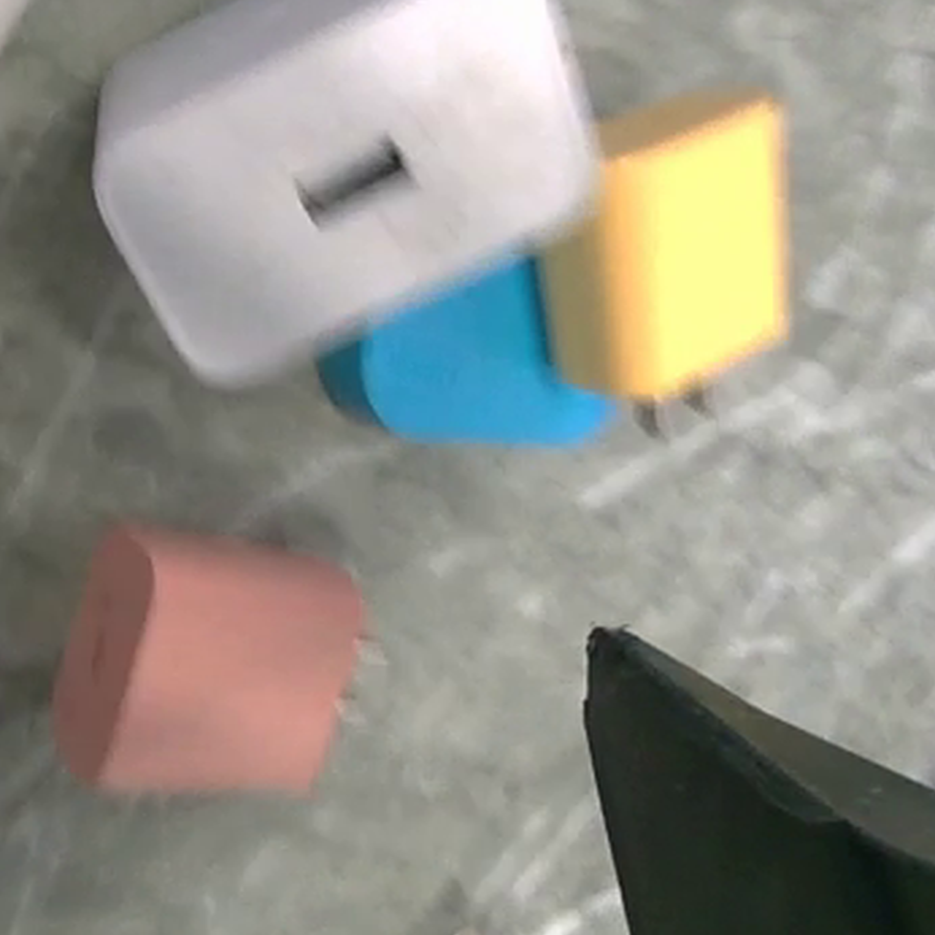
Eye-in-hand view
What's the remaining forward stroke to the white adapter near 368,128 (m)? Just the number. 0.025
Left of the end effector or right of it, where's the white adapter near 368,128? right
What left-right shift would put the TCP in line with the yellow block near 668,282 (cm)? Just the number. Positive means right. 6.2
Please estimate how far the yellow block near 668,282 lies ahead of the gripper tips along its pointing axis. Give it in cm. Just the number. 6.0
